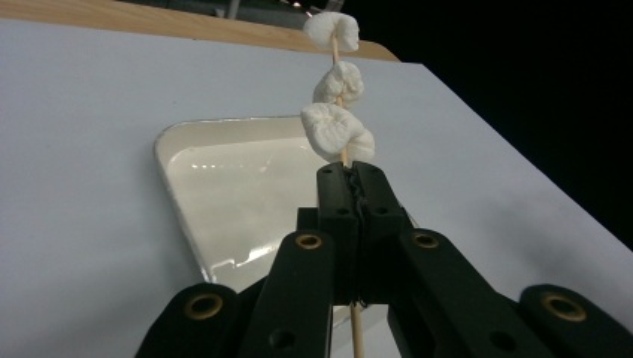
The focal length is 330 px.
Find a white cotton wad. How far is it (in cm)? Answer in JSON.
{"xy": [326, 26], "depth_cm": 14.3}
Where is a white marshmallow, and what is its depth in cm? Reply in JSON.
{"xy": [333, 126], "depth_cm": 10.2}
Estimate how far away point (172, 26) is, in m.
0.352
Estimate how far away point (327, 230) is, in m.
0.079
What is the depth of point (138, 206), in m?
0.177
